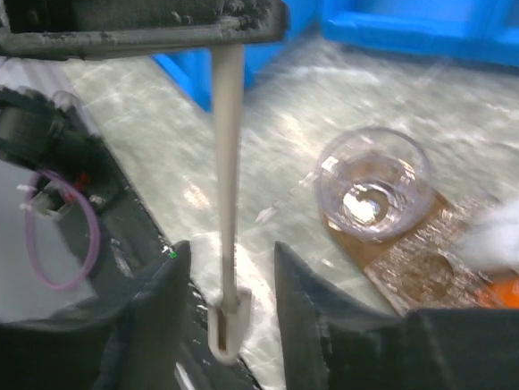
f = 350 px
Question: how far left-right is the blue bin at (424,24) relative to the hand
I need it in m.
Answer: 0.178 m right

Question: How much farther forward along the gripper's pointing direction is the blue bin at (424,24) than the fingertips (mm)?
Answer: 269 mm

